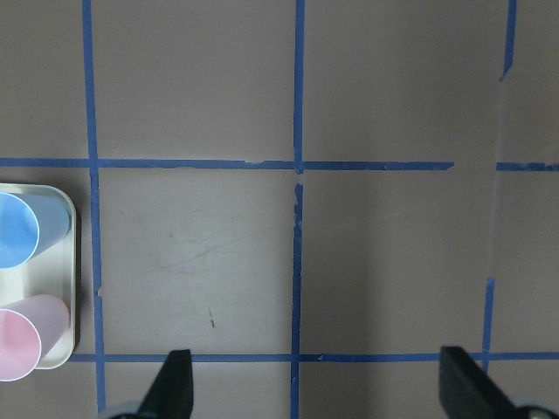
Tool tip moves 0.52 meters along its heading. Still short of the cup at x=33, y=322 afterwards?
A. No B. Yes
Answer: A.
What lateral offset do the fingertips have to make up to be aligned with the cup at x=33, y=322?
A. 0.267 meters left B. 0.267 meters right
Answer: A.
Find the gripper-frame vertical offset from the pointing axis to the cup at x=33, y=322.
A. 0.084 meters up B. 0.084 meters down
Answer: B.
